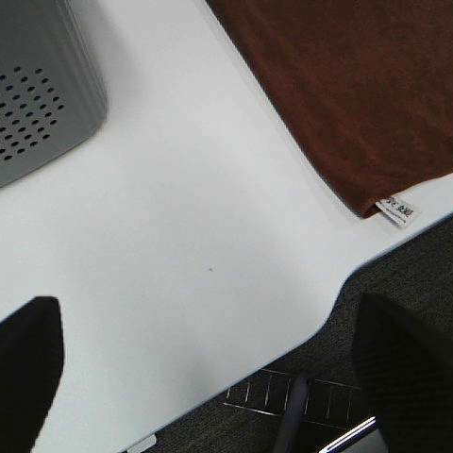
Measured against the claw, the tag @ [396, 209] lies right.
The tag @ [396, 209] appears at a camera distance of 0.350 metres.
